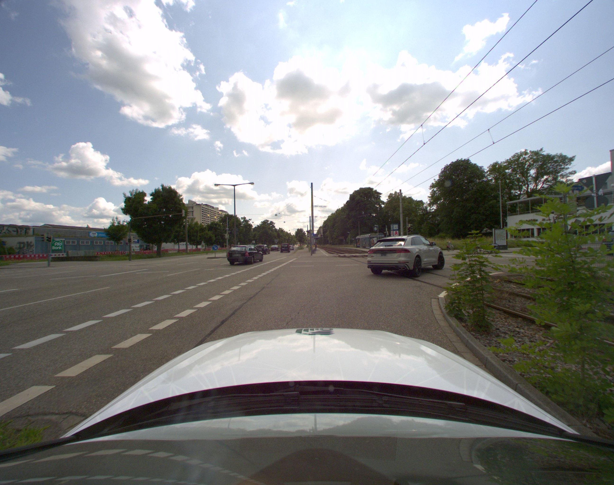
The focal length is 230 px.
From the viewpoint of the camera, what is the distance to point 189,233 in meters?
48.7

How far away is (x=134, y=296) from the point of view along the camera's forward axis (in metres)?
6.68

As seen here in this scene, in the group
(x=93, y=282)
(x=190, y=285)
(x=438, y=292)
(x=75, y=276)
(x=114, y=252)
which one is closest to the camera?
(x=438, y=292)

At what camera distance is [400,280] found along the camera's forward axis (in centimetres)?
838

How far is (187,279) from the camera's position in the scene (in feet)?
32.6

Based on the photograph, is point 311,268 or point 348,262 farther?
point 348,262

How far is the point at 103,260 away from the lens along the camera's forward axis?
29.2 metres

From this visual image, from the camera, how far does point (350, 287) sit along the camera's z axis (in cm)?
735

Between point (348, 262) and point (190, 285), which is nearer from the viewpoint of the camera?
point (190, 285)

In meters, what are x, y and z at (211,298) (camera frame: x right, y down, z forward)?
(-2.74, 1.56, 6.31)

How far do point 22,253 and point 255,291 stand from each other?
59416 mm

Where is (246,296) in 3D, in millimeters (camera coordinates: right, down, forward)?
(-1816, 1550, 6492)

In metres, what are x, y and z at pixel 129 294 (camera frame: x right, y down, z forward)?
(-5.45, 1.57, 6.87)

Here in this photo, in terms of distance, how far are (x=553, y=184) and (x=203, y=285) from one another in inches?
348

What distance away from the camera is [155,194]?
39.9 m

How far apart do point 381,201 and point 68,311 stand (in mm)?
73884

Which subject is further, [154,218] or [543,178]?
[543,178]

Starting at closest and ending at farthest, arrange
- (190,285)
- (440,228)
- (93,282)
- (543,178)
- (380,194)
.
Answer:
1. (190,285)
2. (93,282)
3. (543,178)
4. (440,228)
5. (380,194)

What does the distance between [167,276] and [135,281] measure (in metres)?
1.58

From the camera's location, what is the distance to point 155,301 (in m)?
6.03

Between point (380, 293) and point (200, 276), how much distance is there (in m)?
8.51

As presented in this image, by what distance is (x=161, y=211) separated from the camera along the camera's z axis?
42.4 meters

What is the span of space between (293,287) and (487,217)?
159ft
